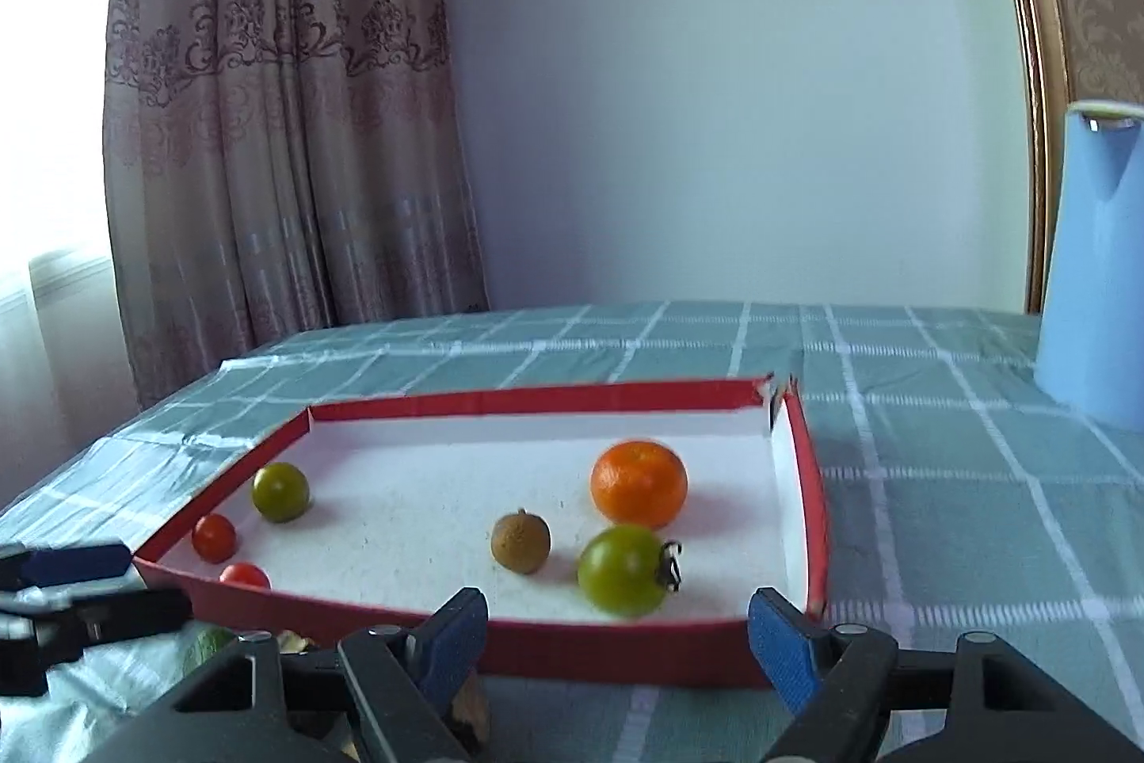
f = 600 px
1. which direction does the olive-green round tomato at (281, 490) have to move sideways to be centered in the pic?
Right.
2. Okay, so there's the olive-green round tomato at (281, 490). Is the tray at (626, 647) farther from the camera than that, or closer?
Closer.
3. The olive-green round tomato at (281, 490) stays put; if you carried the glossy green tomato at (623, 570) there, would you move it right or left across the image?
Left.
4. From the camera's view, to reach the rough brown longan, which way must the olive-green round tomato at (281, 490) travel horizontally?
Right.
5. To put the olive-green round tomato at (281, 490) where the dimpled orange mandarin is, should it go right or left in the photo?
Right.
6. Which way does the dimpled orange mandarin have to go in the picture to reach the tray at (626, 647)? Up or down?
Down.
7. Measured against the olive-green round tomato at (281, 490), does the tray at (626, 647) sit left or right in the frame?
Right.
